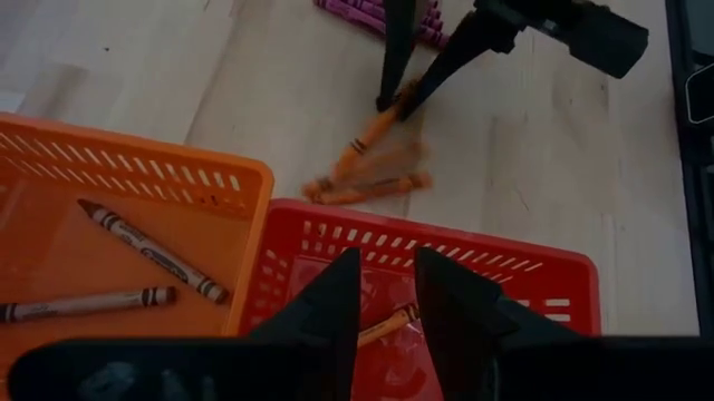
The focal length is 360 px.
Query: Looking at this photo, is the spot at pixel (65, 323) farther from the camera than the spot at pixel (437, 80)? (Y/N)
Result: N
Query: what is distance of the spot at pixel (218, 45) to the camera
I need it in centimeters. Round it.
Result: 24cm
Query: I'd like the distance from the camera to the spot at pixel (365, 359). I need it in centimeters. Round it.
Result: 19cm
